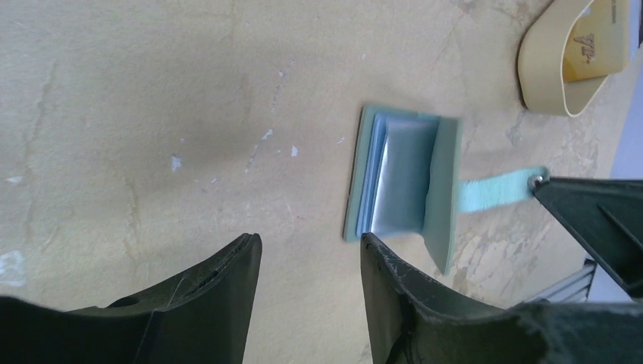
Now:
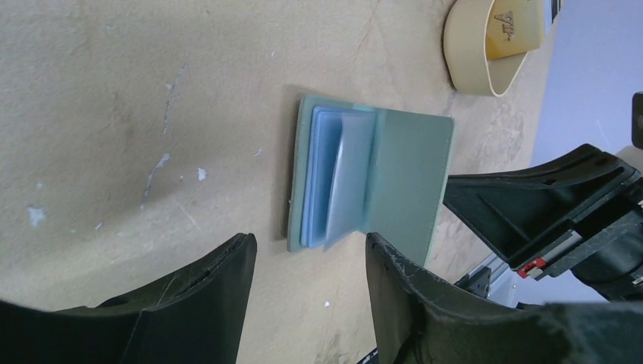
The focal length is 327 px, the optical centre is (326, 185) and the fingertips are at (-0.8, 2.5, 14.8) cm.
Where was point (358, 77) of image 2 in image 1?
[433, 85]
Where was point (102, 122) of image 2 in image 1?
[230, 96]
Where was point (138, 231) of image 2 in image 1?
[240, 191]
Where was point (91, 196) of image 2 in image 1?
[213, 155]
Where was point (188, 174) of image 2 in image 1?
[284, 150]
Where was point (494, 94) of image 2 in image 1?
[568, 114]
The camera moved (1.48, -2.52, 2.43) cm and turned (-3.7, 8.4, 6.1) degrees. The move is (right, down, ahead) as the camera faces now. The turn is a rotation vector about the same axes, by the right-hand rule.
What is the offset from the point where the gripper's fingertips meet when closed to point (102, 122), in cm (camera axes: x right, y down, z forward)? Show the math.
Same point in image 1: (230, 96)
Lens distortion: small
Corrected for the turn = (230, 96) rotated by (3.7, -8.4, -6.1) degrees = (162, 81)
Disparity in x = 162 - 102 = 60 px
Pixels from centre = 162 - 326 = -164 px
Depth = (focal length × move right - pixels from centre × move ahead) / disparity = (327 × 1.48 - (-164) × 2.43) / 60 = (483.96 - (-398.52)) / 60 = 882.48 / 60 = 14.7 cm
Right of the camera = (x - centre x) × depth / focal length = (102 - 326) × 14.7 / 327 = -10.1 cm
Down from the camera = (y - centre y) × depth / focal length = (122 - 185) × 14.7 / 327 = -2.8 cm
Offset = (right, down, depth) - fingertips = (-10.1, -2.8, 14.7) - (-0.8, 2.5, 14.8) = (-9.3, -5.3, -0.1) cm
Between the fingers? no
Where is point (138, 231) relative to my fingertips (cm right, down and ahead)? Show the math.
Same point in image 1: (240, 191)
Lens distortion: small
Corrected for the turn = (240, 191) rotated by (3.7, -8.4, -6.1) degrees = (186, 182)
Disparity in y = 182 - 231 = -49 px
Pixels from centre = 182 - 185 = -3 px
Depth = (focal length × move down - pixels from centre × move ahead) / disparity = (327 × (-2.52) - (-3) × 2.43) / (-49) = (-824.04 - (-7.29)) / (-49) = -816.75 / (-49) = 16.7 cm
Right of the camera = (x - centre x) × depth / focal length = (138 - 326) × 16.7 / 327 = -9.6 cm
Down from the camera = (y - centre y) × depth / focal length = (231 - 185) × 16.7 / 327 = 2.3 cm
Offset = (right, down, depth) - fingertips = (-9.6, 2.3, 16.7) - (-0.8, 2.5, 14.8) = (-8.8, -0.2, 1.9) cm
Between the fingers? no
